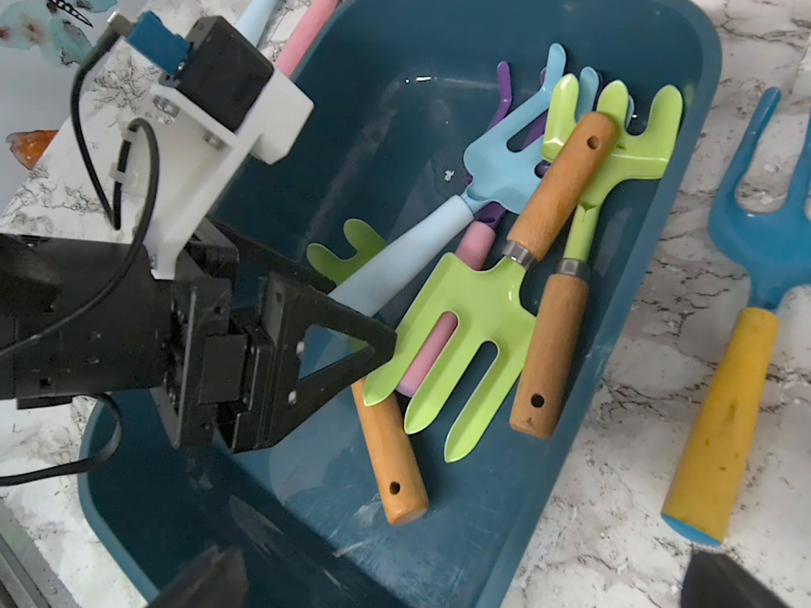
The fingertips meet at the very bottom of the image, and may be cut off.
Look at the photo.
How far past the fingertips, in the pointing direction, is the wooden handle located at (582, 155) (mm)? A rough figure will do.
Close to 195 millimeters.

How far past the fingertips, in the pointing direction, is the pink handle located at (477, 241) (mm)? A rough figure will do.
Close to 187 millimeters.

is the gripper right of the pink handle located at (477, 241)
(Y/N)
N

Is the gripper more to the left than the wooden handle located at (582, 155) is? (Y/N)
Y

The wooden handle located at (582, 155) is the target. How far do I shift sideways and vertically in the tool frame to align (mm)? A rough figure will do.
Go 67 millimeters to the right and 44 millimeters up.

